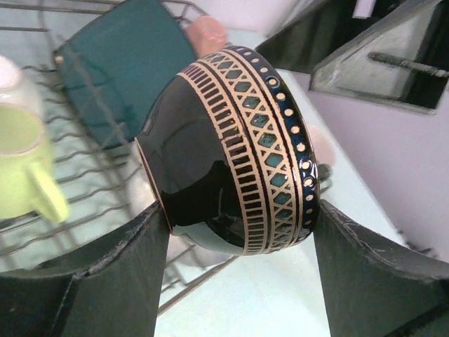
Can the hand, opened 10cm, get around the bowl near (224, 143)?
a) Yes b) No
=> a)
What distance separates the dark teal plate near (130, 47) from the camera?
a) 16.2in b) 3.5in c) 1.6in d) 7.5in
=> a)
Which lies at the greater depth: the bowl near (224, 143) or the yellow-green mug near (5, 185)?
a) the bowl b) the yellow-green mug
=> b)
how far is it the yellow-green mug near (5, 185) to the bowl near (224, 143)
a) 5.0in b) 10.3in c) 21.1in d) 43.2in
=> b)
